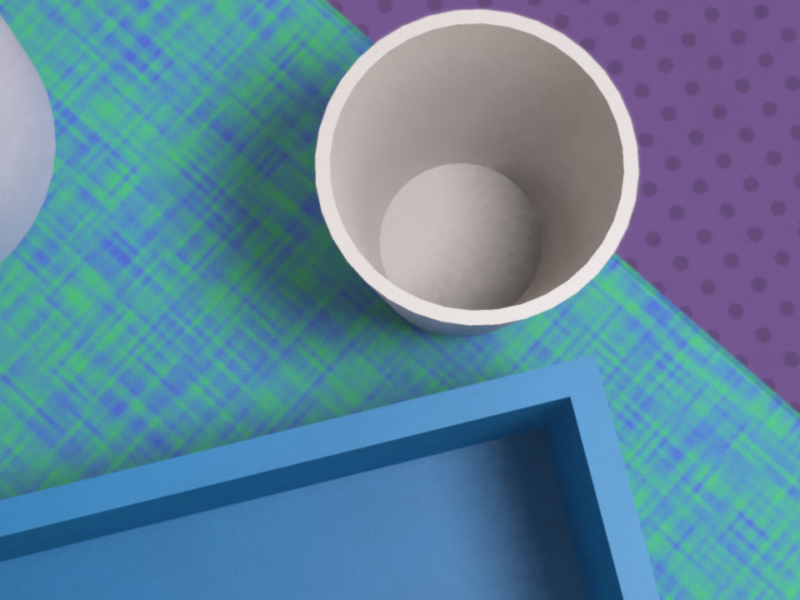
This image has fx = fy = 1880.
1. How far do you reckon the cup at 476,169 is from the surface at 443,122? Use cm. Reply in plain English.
The direct distance between the cup at 476,169 and the surface at 443,122 works out to 3 cm.
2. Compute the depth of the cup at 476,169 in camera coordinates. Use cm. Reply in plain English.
The cup at 476,169 sits 47 cm from the camera.
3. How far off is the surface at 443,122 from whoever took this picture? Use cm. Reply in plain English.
In camera coordinates, the surface at 443,122 has a depth of 44 cm.
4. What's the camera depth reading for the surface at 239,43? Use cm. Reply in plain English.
Looking through the camera, the surface at 239,43 is about 48 cm away.
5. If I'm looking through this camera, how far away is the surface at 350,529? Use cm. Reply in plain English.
The distance between the camera and the surface at 350,529 comes out to 46 cm.
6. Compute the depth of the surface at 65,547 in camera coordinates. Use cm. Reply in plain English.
From where the picture was taken, the surface at 65,547 is about 46 cm away.
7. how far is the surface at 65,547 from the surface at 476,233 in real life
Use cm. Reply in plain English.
The surface at 65,547 lies at a distance from the surface at 476,233 of about 13 cm.
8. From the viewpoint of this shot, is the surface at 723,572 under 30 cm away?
no
